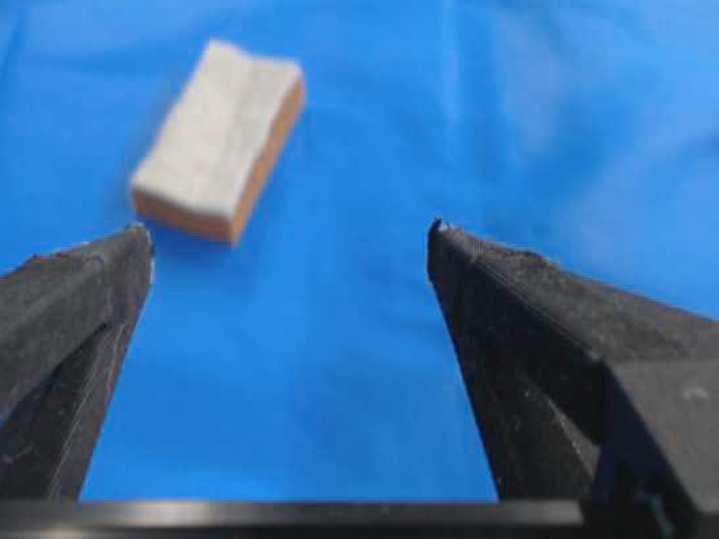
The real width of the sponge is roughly 6.3 cm.
